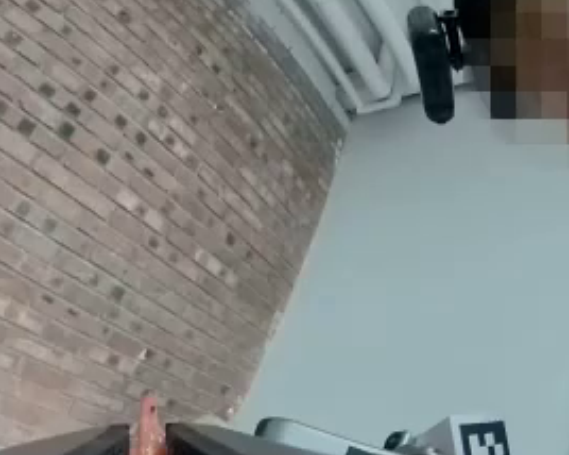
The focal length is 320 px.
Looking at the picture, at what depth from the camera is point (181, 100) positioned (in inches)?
38.28

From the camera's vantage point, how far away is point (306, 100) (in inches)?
60.84

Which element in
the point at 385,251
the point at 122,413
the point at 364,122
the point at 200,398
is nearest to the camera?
the point at 122,413

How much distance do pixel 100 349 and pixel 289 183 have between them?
984mm

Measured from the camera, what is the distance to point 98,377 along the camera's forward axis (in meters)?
0.71

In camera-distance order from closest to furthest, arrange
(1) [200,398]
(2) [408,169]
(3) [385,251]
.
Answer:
(1) [200,398] → (3) [385,251] → (2) [408,169]

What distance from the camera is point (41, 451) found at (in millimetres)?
58

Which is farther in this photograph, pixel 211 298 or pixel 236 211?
pixel 236 211

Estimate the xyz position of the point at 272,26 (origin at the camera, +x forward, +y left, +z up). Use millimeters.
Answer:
(1402, -4, 892)

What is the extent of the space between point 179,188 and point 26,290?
53.9 centimetres

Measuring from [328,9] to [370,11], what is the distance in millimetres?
178

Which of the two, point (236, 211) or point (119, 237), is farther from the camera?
point (236, 211)

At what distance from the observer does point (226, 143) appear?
1.12 meters

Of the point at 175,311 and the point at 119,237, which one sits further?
the point at 175,311

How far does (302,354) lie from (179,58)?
113.4 cm

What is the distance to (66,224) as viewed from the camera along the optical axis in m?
0.66

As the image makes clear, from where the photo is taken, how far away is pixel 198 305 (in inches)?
39.25

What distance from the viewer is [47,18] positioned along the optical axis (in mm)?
634

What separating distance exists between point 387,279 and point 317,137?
72.2 cm

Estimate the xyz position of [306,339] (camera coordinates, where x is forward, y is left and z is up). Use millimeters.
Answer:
(1249, -101, -423)

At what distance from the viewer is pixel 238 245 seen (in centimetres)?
114.9

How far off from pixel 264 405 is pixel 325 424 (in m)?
0.24

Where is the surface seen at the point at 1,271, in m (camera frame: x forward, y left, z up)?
(0.525, 0.624, -0.084)
